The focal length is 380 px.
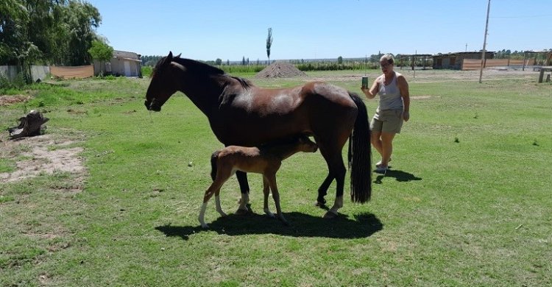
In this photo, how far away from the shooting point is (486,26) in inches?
1131

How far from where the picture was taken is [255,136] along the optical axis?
4996 mm

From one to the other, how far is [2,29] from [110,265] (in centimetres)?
2912

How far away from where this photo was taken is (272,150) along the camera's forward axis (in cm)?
466

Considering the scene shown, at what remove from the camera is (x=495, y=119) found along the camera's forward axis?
40.0 feet

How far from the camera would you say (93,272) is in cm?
365

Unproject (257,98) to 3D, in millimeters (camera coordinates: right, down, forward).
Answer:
(-246, -583, 5035)

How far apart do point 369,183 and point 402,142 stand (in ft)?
15.7

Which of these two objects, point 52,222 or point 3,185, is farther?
point 3,185

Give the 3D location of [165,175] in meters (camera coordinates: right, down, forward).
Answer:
(-1.98, 0.57, 6.91)

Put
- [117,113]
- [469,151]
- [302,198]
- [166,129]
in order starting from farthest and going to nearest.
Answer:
[117,113], [166,129], [469,151], [302,198]

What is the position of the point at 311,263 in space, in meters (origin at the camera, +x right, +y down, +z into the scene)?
(0.35, 1.17, 3.78)

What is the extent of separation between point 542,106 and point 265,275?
15645 millimetres

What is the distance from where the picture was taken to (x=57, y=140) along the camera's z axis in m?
9.69

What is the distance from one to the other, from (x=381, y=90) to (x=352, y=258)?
366cm

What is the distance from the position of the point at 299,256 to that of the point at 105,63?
166 ft

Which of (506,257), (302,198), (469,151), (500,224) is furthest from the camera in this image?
(469,151)

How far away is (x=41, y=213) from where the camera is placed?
16.8ft

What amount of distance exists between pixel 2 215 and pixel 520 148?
9.60 m

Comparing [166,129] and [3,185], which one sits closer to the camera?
[3,185]

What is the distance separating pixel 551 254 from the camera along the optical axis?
12.8 feet

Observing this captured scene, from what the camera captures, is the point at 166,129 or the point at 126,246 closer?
the point at 126,246

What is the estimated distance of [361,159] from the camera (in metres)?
4.99
